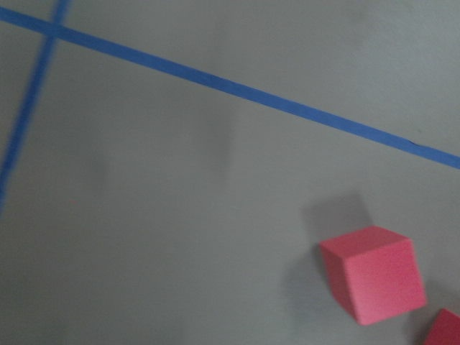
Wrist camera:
[request] Would you say the block @ column 376, row 284 is wider than 100 millimetres? (yes/no)
[reply] No.
[request] Looking at this photo, what's the depth of the block @ column 376, row 284?
[reply] 234 millimetres, roughly.
